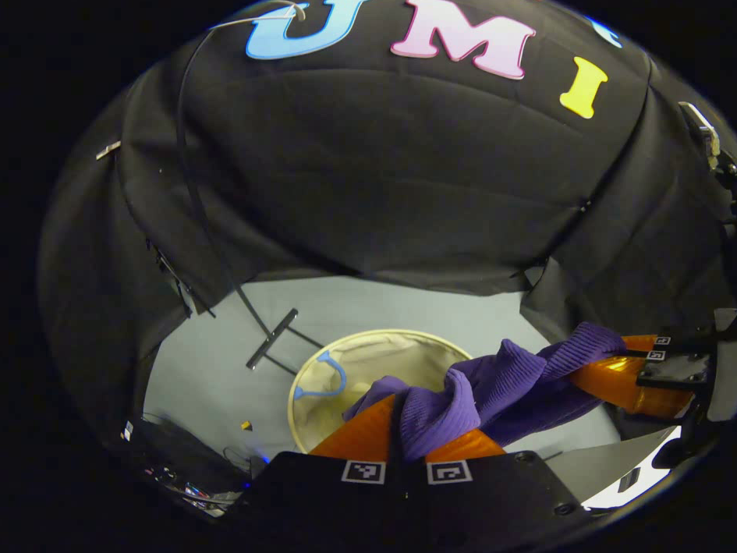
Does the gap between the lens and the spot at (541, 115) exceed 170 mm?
Yes
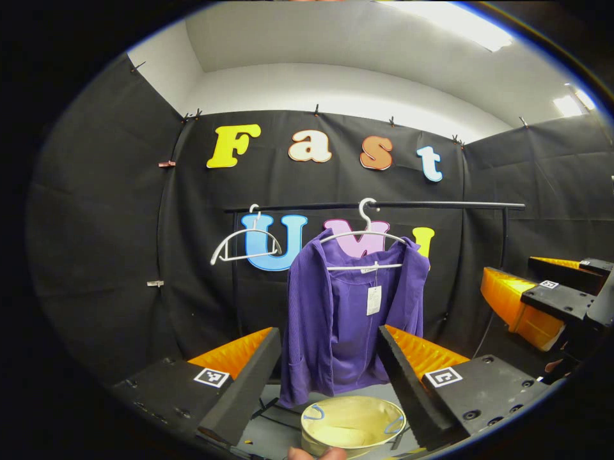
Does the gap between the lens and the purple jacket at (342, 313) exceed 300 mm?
Yes
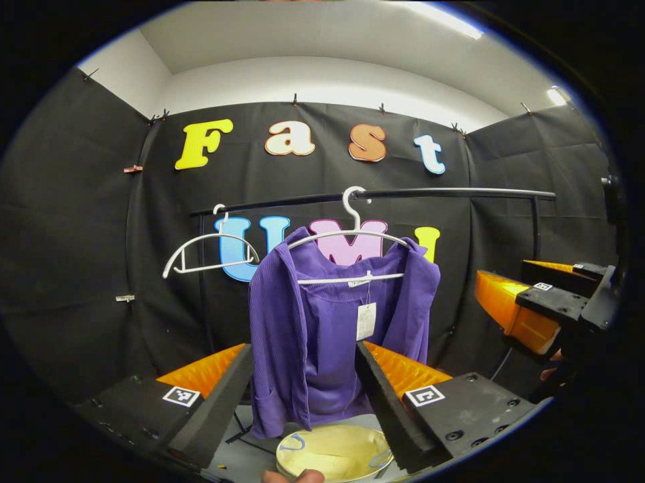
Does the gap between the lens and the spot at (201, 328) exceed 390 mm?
Yes
